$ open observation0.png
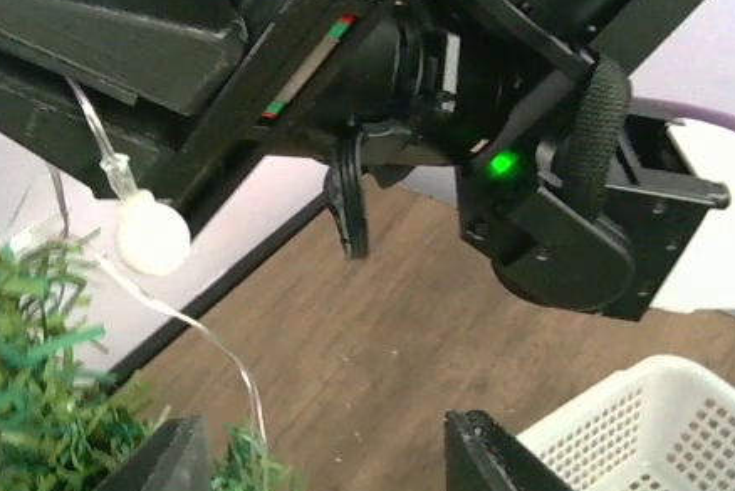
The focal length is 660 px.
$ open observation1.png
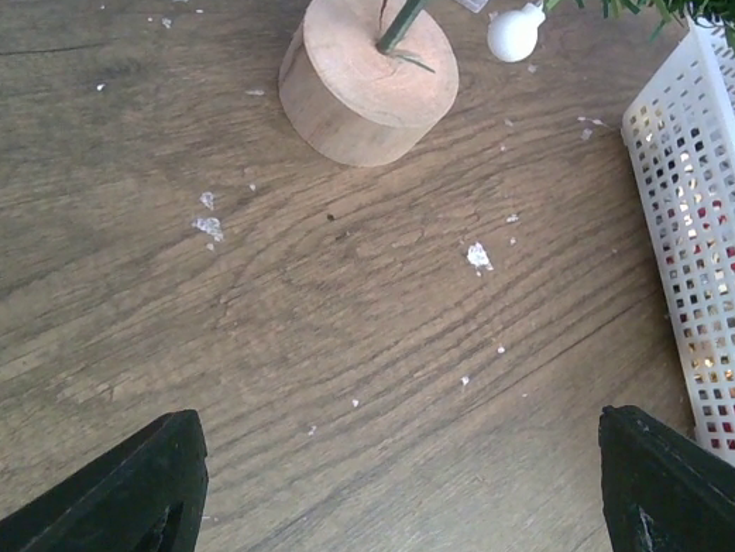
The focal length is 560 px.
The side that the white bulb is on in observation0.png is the left.
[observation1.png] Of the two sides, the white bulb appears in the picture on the right.
